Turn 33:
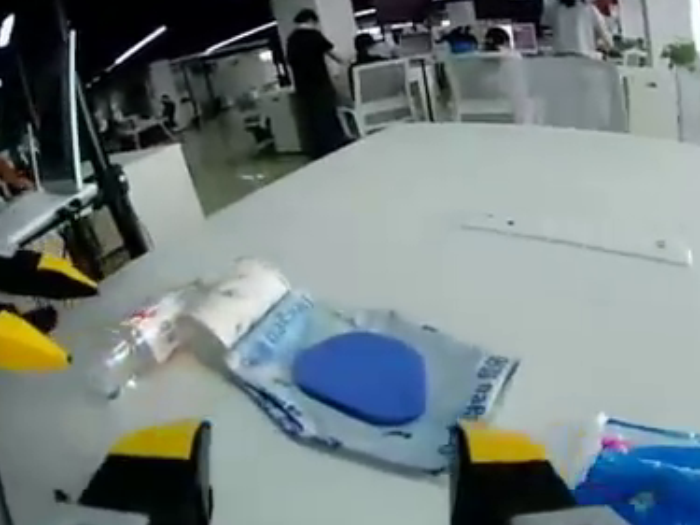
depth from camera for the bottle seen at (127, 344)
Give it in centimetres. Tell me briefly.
That's 30.6 centimetres.
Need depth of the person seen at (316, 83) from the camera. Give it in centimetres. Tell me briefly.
Roughly 335.2 centimetres.
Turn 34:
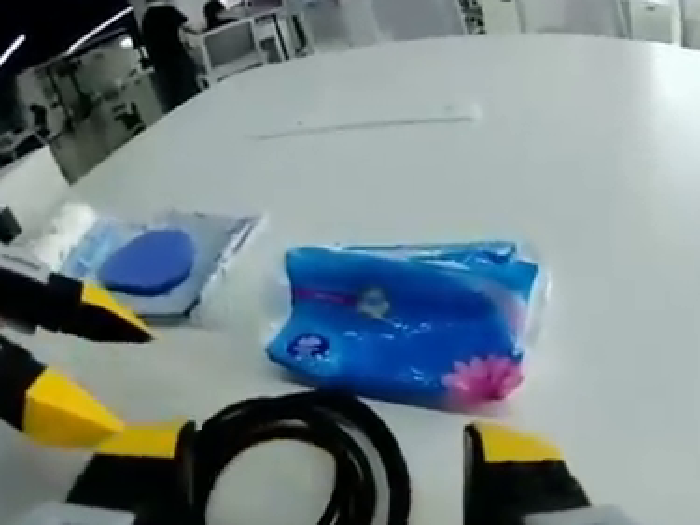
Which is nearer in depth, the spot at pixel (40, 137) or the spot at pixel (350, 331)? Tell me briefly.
The spot at pixel (350, 331), it seems.
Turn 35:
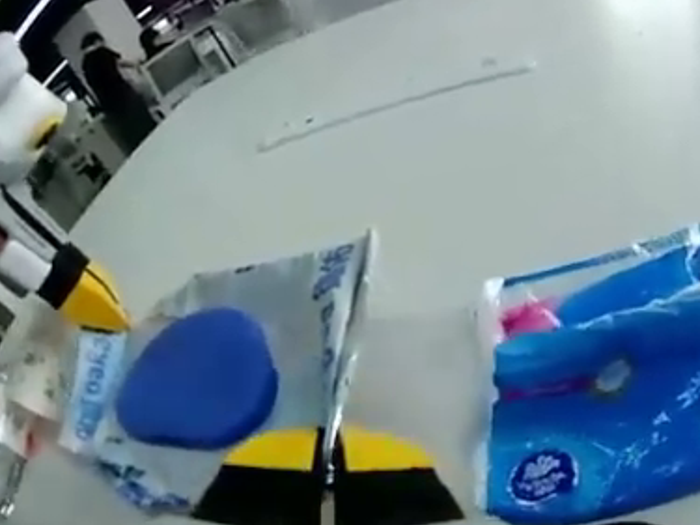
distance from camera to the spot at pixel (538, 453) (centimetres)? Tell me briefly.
Close to 11.0 centimetres.
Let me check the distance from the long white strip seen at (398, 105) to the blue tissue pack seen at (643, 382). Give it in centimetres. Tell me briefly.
Just about 31.2 centimetres.
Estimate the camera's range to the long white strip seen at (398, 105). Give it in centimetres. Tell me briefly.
Around 34.6 centimetres.
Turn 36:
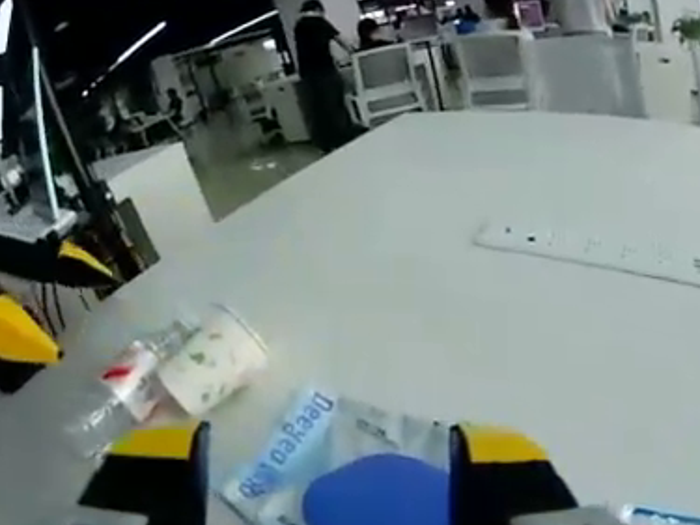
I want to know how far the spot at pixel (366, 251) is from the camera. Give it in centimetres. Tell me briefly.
It's about 46.2 centimetres away.
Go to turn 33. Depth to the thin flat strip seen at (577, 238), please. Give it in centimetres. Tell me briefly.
Its depth is about 40.5 centimetres.
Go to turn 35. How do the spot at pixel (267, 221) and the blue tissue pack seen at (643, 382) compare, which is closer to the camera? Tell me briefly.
It's the blue tissue pack seen at (643, 382).
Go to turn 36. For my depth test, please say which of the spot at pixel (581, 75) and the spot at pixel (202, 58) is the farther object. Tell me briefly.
The spot at pixel (202, 58) is deeper.
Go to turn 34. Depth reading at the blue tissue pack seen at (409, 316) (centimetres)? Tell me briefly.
The camera is 20.2 centimetres from the blue tissue pack seen at (409, 316).
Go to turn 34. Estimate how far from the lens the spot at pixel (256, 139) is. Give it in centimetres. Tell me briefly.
About 51.7 centimetres from the camera.
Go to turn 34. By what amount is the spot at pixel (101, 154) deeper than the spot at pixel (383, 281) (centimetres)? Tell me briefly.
Roughly 360.2 centimetres.
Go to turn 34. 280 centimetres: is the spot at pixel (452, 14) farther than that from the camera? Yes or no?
No.
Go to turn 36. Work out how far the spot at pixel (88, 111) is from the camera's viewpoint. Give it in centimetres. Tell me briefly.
That's 427.6 centimetres.
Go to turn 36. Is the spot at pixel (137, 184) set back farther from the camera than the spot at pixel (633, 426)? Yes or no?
Yes.
